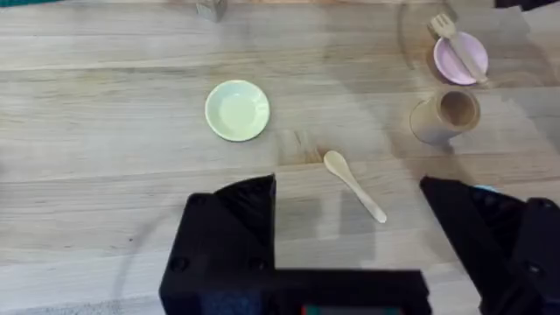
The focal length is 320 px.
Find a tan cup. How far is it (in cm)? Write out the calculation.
Pixel: (444, 117)
Endpoints: (432, 95), (455, 135)
Size in the image = sqrt((455 - 432)^2 + (135 - 95)^2) = 46 px
Real size ≈ 5.4 cm
Distance = focal length * real size / size in the image = 320 * 5.4 / 46 = 37.6 cm
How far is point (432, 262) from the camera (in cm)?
39.8
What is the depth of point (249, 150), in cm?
40.0
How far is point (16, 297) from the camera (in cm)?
34.2
